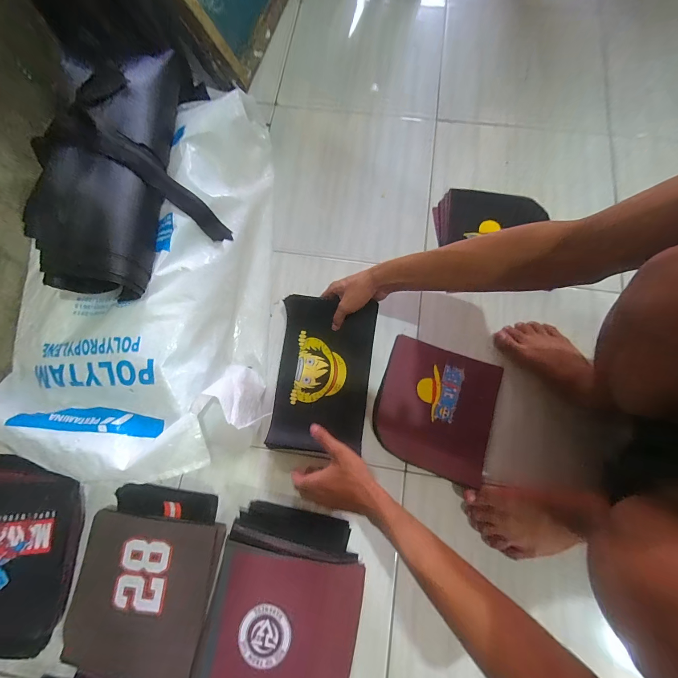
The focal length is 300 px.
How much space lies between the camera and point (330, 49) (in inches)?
39.21

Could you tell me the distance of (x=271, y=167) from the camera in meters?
0.684

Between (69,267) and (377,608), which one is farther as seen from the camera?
(377,608)

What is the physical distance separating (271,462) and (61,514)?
360 millimetres

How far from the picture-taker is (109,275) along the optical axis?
0.441 metres

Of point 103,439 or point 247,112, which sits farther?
point 247,112

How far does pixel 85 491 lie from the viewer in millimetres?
521

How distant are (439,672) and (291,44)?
1.544 metres

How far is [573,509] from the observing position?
45.9 centimetres

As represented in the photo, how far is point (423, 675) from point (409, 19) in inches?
59.59

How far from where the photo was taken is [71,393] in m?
0.496

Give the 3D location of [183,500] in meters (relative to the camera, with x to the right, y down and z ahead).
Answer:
(-0.268, 0.277, 0.522)

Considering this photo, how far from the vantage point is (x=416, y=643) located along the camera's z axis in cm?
48.5

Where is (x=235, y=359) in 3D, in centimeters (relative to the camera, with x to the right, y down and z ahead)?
(-19.4, 3.9, 56.9)

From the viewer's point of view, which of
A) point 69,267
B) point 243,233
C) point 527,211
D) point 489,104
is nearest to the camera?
point 69,267

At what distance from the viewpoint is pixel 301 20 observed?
91.2 centimetres

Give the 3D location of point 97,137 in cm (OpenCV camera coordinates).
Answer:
(-36.8, -30.7, 46.4)

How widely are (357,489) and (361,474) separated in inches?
0.78

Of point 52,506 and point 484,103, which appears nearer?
point 52,506

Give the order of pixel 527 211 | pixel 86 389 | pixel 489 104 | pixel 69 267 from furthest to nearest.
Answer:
1. pixel 489 104
2. pixel 527 211
3. pixel 86 389
4. pixel 69 267

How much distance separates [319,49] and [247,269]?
925 millimetres

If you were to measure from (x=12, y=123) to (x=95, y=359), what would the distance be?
0.472m

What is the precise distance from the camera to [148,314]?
0.485 metres
